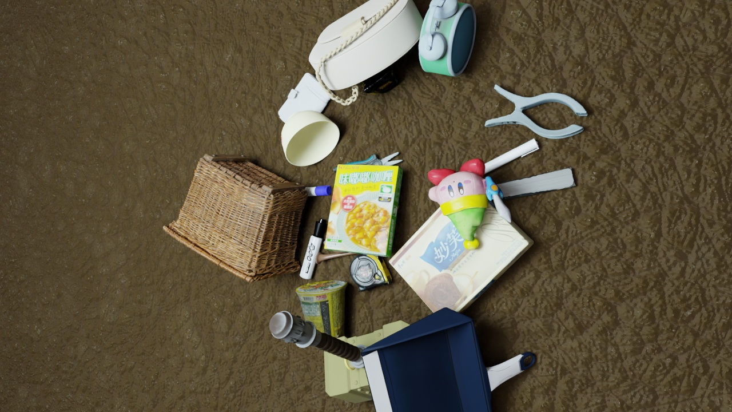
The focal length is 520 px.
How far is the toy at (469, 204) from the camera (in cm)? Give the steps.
Edge pixels: (428, 172), (479, 244)
Real size: about 14.5 cm
Size in the image = sqrt((479 - 428)^2 + (244 - 172)^2) = 88 px
Distance from the camera = focal length * real size / size in the image = 520 * 14.5 / 88 = 85.7 cm
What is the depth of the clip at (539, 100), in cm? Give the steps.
Edge pixels: (497, 91), (584, 108)
Real size: about 15.1 cm
Size in the image = sqrt((584 - 497)^2 + (108 - 91)^2) = 89 px
Distance from the camera = focal length * real size / size in the image = 520 * 15.1 / 89 = 88.2 cm
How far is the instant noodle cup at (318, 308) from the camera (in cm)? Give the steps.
Edge pixels: (335, 280), (335, 337)
Real size: about 11.1 cm
Size in the image = 337 - 280 = 57 px
Distance from the camera = focal length * real size / size in the image = 520 * 11.1 / 57 = 101.3 cm
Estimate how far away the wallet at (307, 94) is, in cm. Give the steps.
Edge pixels: (318, 81), (283, 122)
Real size: about 11.1 cm
Size in the image = sqrt((318 - 283)^2 + (122 - 81)^2) = 54 px
Distance from the camera = focal length * real size / size in the image = 520 * 11.1 / 54 = 106.9 cm
